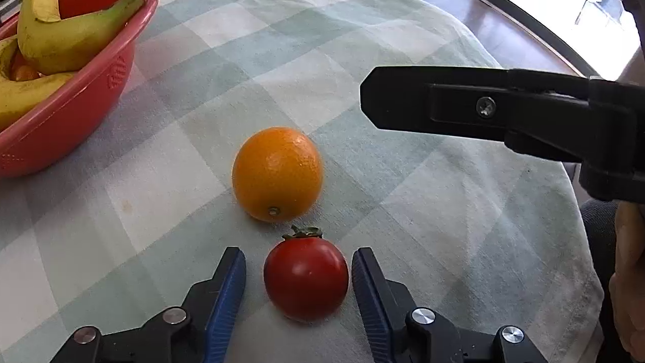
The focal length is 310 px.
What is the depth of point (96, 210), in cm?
13.4
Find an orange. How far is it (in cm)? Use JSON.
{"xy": [277, 171], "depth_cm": 11.6}
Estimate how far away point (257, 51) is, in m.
0.201
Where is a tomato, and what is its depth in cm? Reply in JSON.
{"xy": [305, 274], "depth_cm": 10.4}
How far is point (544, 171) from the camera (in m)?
0.159
